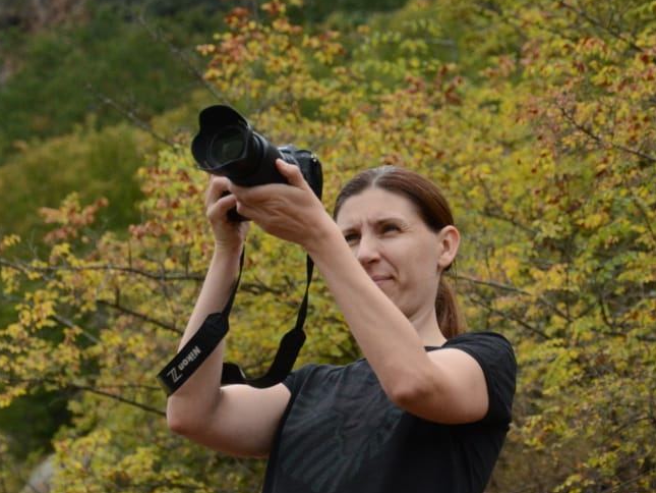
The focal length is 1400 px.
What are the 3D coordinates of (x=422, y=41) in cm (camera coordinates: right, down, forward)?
(76, -164, 1119)

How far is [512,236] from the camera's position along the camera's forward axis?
26.7 ft

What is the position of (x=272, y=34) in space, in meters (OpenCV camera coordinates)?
(-0.41, -1.55, 10.29)

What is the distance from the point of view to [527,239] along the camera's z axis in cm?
791

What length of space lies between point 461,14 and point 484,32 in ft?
1.07

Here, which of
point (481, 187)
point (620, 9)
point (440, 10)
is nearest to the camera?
point (481, 187)

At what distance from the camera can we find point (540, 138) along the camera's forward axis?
7403 mm

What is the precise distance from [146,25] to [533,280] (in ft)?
12.4

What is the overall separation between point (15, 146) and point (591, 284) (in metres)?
50.0

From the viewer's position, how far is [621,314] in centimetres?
725

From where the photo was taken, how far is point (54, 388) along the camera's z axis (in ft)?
29.7

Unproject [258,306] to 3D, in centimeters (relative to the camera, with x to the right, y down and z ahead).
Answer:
(-43, 37, 858)

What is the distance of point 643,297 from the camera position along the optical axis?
737 cm

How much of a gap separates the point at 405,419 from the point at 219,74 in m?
7.74

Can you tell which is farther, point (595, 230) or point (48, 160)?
point (48, 160)

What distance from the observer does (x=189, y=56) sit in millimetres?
10238

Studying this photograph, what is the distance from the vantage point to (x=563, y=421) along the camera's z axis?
6.75 meters

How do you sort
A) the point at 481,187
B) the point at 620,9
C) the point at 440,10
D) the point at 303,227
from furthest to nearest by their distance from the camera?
the point at 440,10, the point at 620,9, the point at 481,187, the point at 303,227

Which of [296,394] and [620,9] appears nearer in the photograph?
[296,394]

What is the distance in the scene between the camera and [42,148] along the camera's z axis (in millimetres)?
42207

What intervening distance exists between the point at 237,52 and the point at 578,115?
3441 mm

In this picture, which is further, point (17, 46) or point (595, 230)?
point (17, 46)

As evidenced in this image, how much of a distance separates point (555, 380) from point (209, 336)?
14.2 feet
